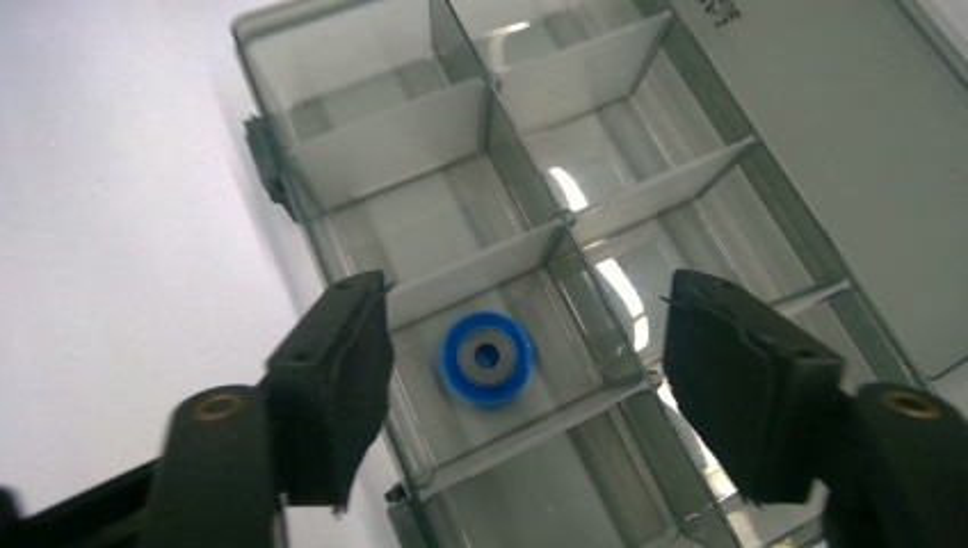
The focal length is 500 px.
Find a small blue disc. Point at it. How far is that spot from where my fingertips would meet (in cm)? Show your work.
Where the fingertips would meet: pixel (522, 302), depth ≈ 11.2 cm
Small blue disc: pixel (485, 350), depth ≈ 16.1 cm
Ahead = object depth - fingertip depth = 16.1 - 11.2 = 4.9 cm
Right of the fingertips ≈ -0.8 cm
Down from the fingertips ≈ 1.8 cm
Straight-line distance = √(ahead² + right² + down²) = √(4.9² + (-0.8)² + 1.8²) = 5.3 cm
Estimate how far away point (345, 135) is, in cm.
14.1
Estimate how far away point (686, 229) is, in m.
0.181
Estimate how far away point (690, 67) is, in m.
0.161
